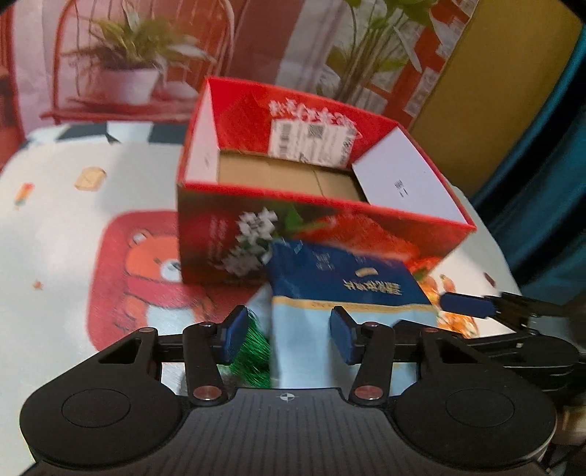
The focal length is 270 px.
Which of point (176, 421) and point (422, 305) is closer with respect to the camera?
point (176, 421)

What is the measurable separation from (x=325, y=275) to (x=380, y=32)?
1.902 feet

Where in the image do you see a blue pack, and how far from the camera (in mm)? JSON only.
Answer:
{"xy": [341, 293], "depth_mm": 180}

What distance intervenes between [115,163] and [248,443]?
0.418 m

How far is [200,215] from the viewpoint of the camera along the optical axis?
7.55 inches

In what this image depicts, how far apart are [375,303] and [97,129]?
1.710 feet

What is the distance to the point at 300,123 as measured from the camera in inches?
14.67

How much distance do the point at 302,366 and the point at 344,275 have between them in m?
0.080

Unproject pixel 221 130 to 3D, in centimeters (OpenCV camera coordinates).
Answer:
(-9.5, -16.8, 36.3)

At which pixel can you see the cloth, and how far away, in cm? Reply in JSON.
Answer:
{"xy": [55, 227], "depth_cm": 24.3}

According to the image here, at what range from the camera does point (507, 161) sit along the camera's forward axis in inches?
21.48

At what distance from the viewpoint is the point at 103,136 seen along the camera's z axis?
1.207ft

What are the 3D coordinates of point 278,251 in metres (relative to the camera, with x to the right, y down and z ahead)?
(-0.007, 0.004, 0.215)

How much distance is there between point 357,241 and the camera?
0.793ft

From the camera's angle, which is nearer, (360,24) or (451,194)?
(451,194)

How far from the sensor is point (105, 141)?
360 mm

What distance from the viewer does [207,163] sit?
0.278m

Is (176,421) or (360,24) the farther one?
(360,24)

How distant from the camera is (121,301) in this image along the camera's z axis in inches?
9.00
